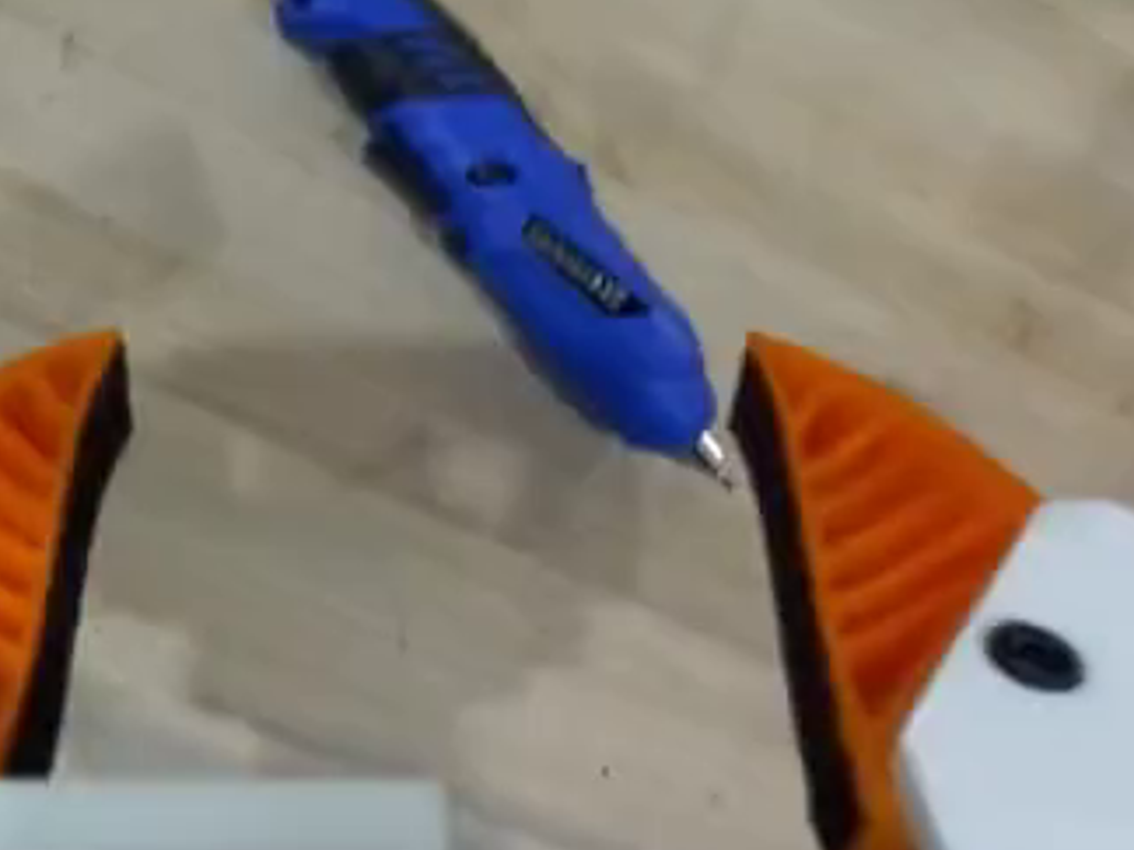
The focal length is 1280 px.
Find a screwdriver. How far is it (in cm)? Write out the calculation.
Location: (505, 250)
Edge pixels: (463, 269), (586, 171)
Size in the image = √((586 − 463)² + (269 − 171)²) = 157 px
True size ≈ 5.3 cm
Distance = focal length × true size / size in the image = 1280 × 5.3 / 157 = 43.2 cm
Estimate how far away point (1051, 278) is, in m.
0.51
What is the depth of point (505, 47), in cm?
46.6
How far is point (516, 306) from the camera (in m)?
0.43
